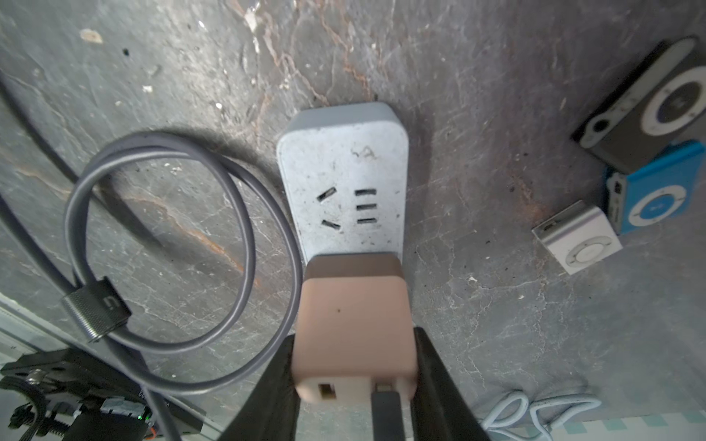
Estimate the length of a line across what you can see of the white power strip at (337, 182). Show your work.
True span ≈ 4.3 cm
Edge pixels: (284, 184), (407, 180)
Span in pixels = sqrt((407 - 284)^2 + (184 - 180)^2) = 123 px
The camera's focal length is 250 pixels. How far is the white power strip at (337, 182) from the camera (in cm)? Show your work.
Distance = focal length * true span / span in pixels = 250 * 4.3 / 123 = 8.7 cm
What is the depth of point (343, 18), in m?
0.082
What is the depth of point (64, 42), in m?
0.083
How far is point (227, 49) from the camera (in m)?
0.086
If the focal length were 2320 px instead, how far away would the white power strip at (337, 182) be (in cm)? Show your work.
Distance = focal length * true span / span in pixels = 2320 * 4.3 / 123 = 81.1 cm
